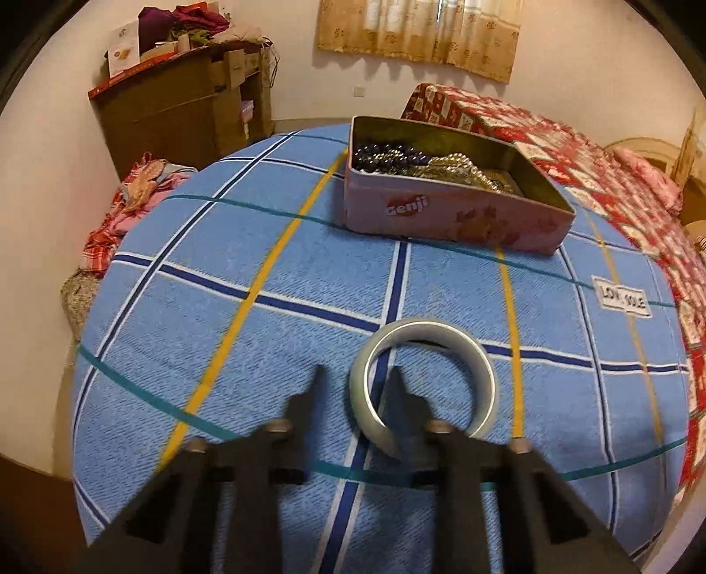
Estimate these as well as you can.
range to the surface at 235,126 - 37.2 in
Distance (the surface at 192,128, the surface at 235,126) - 9.8 in
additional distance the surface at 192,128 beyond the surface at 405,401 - 25.6 in
